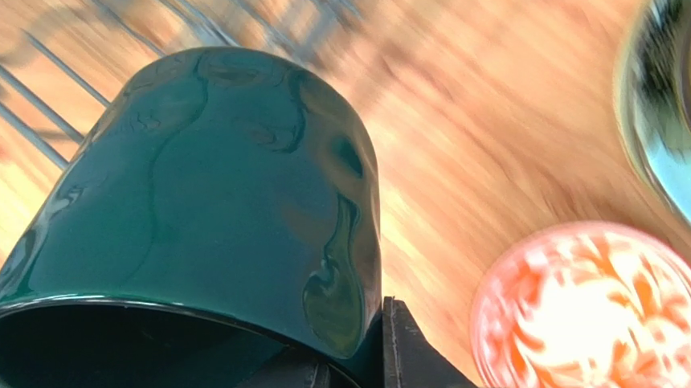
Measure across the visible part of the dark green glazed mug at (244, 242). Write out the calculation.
Real size ≈ 7.4 cm
Edge pixels: (37, 213), (379, 261)
Size in pixels = √((379 − 37)² + (261 − 213)²) = 345 px
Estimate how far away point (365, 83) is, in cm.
32.5
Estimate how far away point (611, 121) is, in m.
0.29
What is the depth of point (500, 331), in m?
0.29
